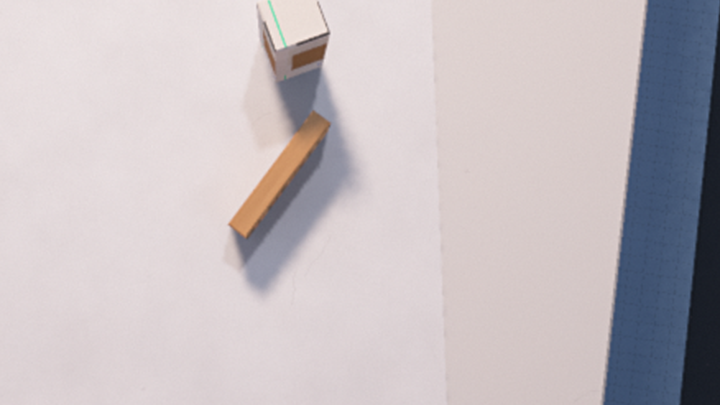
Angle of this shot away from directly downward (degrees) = 6
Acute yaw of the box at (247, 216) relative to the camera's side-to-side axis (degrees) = 54
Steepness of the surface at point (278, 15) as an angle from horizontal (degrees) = 0
